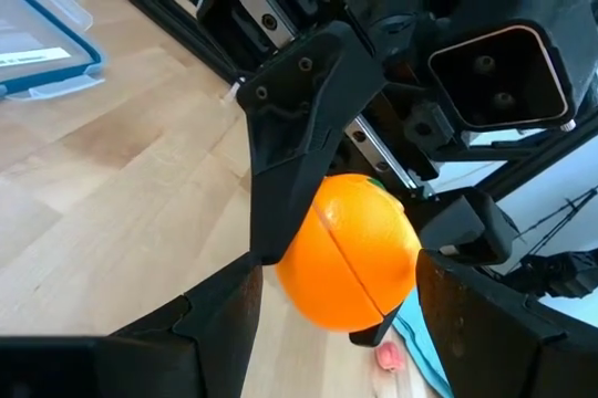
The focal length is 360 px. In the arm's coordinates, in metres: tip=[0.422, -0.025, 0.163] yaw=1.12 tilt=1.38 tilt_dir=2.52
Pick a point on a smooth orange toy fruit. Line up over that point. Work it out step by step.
Smooth orange toy fruit: pixel (344, 269)
Where the gripper would land: (299, 289)
Gap right in the picture ≈ 0.006 m
Gap up in the picture ≈ 0.003 m
Picture right, in the arm's axes = (cos(yaw), sin(yaw)) = (cos(1.12), sin(1.12)) = (0.436, 0.900)
Picture up, in the arm's axes = (-sin(yaw), cos(yaw)) = (-0.900, 0.436)
Move = gap right × picture right + gap up × picture up = 0.006 × (0.436, 0.900) + 0.003 × (-0.900, 0.436) = (0.000, 0.007) m
New position = tip + move = (0.422, -0.025) + (0.000, 0.007) = (0.422, -0.018) m
Distance to move = √(0.000² + 0.007²) = 0.007 m
Lined up before moving (within 0.02 m)? 0.007 < 0.02, so yes
